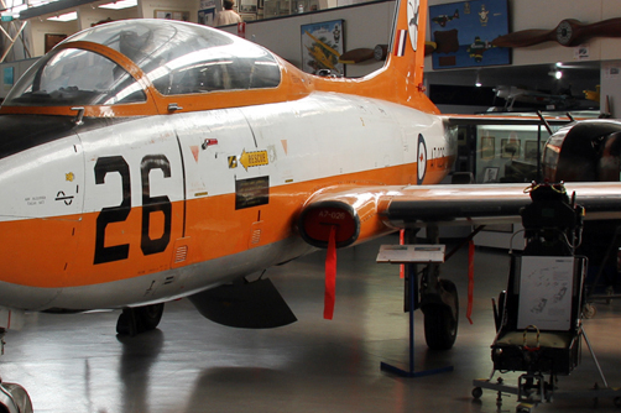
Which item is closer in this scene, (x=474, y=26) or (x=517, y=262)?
(x=517, y=262)

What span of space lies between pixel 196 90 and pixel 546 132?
33.9 ft

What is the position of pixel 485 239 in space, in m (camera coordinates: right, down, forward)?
(3.15, 0.58, 16.30)

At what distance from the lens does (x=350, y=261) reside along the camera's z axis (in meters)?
15.1

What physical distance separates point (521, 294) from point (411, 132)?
314 centimetres

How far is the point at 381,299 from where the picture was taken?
1099 cm

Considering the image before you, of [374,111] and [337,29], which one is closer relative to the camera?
[374,111]

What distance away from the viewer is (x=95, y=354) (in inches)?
315

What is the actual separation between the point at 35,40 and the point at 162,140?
110 ft

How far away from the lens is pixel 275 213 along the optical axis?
6456 millimetres

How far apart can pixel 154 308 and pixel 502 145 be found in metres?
9.03

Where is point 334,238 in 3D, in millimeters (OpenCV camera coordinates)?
(181, 224, 6626)

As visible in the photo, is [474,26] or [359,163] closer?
[359,163]

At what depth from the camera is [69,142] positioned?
5.04 meters

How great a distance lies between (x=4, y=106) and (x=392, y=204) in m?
2.99

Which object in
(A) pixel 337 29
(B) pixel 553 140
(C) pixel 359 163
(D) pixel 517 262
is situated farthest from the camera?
(A) pixel 337 29

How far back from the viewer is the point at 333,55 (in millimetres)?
18219

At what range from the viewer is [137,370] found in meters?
7.38

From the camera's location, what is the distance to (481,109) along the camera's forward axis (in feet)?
45.8

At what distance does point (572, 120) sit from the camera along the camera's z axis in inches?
399

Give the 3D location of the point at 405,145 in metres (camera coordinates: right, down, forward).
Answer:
(0.91, -0.59, 8.71)

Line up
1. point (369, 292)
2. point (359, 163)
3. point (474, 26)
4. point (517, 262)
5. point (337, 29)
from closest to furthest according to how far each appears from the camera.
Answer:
1. point (517, 262)
2. point (359, 163)
3. point (369, 292)
4. point (474, 26)
5. point (337, 29)

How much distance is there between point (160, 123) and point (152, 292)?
1042 millimetres
